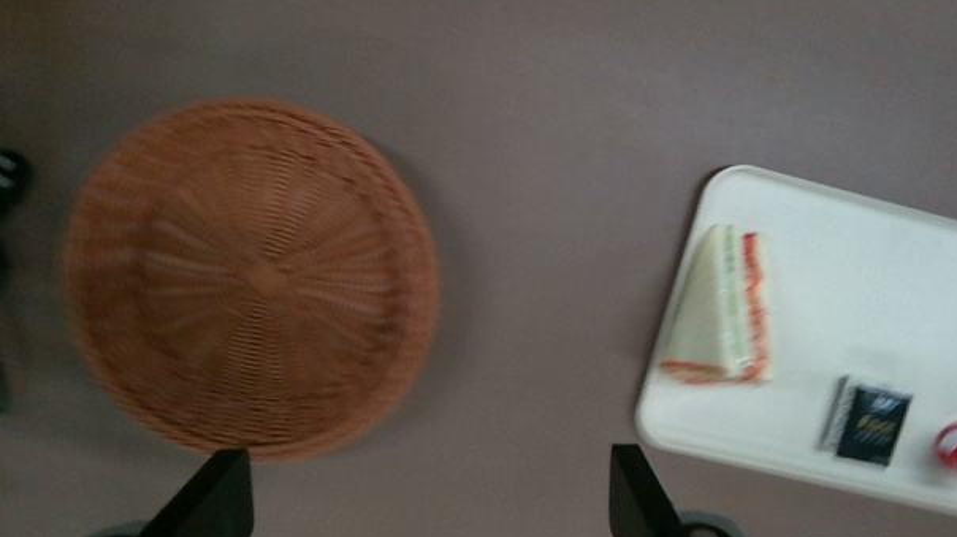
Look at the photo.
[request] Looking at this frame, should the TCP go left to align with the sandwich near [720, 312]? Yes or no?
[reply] No.
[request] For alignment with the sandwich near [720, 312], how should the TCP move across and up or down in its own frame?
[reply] In the end effector's frame, pointing the fingers straight at the sandwich near [720, 312] calls for a shift of 180 millimeters to the right and 52 millimeters down.
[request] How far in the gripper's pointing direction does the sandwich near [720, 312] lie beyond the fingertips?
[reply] 319 millimeters in the pointing direction.
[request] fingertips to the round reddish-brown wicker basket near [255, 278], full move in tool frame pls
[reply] It's 203 millimeters to the left, 32 millimeters down and 357 millimeters forward in the gripper's frame.
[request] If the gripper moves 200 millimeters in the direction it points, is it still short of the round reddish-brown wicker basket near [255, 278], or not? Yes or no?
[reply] Yes.
